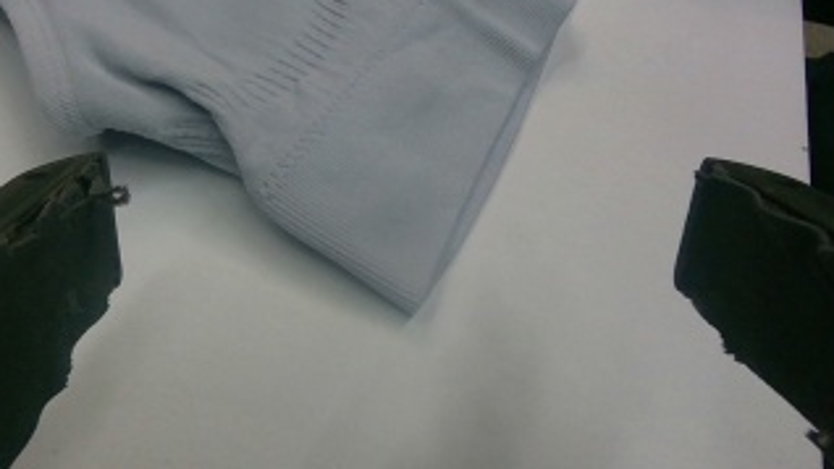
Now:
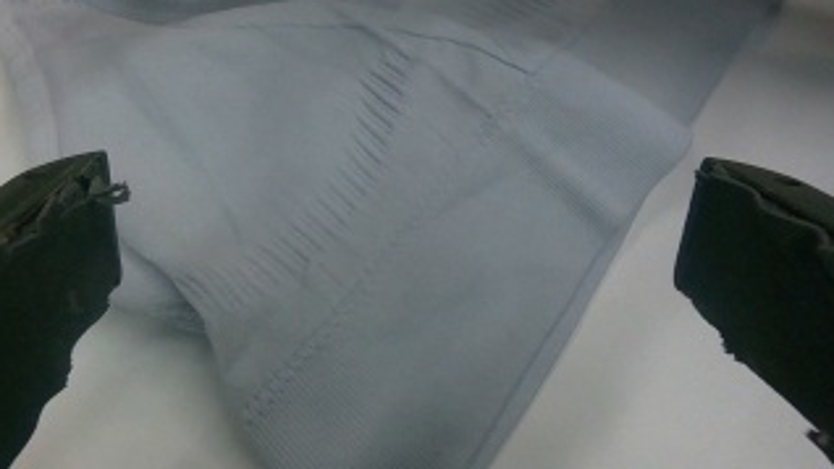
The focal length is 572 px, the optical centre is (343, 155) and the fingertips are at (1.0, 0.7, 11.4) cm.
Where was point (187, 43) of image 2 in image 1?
out of view
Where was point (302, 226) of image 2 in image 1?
[287, 61]
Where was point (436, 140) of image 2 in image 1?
[385, 0]
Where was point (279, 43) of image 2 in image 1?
out of view
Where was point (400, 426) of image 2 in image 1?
[397, 191]
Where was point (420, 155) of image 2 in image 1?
[375, 11]
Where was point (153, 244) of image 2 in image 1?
[159, 65]
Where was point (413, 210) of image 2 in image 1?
[376, 48]
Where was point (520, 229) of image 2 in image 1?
[462, 62]
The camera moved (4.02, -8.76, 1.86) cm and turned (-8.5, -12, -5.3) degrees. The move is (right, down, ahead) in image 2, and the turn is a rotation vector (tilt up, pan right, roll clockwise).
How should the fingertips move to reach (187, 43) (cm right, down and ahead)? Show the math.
Match in image 1: out of view, so can't triangulate
Estimated depth ≈ 21.4 cm
Right of the camera = (x − centre x) × depth / focal length = (187 − 343) × 21.4 / 572 = -5.8 cm
Down from the camera = (y − centre y) × depth / focal length = (43 − 155) × 21.4 / 572 = -4.2 cm
Offset = (right, down, depth) − fingertips = (-5.8, -4.2, 21.4) − (1.0, 0.7, 11.4) = (-6.8, -4.9, 10.0) cm
Between the fingers? no
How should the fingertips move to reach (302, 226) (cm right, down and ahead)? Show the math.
Match in image 1: (287, 61)
Lens distortion: small
Corrected for the turn = (287, 61) rotated by (8.5, 12, 5.3) degrees = (421, -29)
Parallax in y = -29 − 226 = -255 px
Pixels from centre = -29 − 155 = -184 px
Depth = (focal length × move down − pixels from centre × move ahead) / parallax = (572 × (-8.76) − (-184) × 1.86) / (-255) = (-5010.72 − (-342.24)) / (-255) = -4668.48 / (-255) = 18.3 cm
Right of the camera = (x − centre x) × depth / focal length = (302 − 343) × 18.3 / 572 = -1.3 cm
Down from the camera = (y − centre y) × depth / focal length = (226 − 155) × 18.3 / 572 = 2.3 cm
Offset = (right, down, depth) − fingertips = (-1.3, 2.3, 18.3) − (1.0, 0.7, 11.4) = (-2.3, 1.6, 6.9) cm
Between the fingers? no
